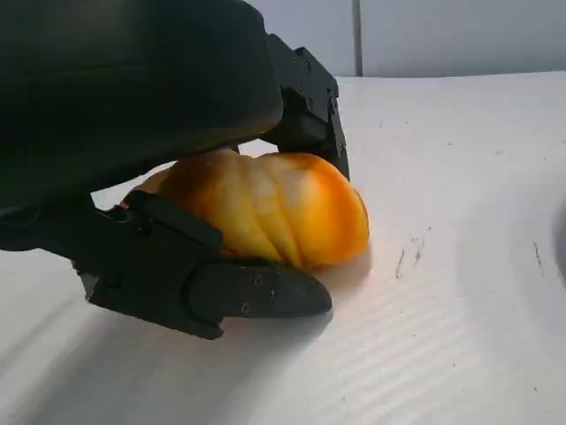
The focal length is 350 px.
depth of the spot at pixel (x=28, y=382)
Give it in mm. 133 millimeters.
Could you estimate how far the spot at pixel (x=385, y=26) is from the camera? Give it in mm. 391 millimeters.
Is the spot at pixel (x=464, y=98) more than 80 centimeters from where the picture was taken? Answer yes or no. No.
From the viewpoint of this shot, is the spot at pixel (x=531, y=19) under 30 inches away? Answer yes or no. Yes.
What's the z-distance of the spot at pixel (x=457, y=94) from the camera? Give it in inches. 13.2 inches.
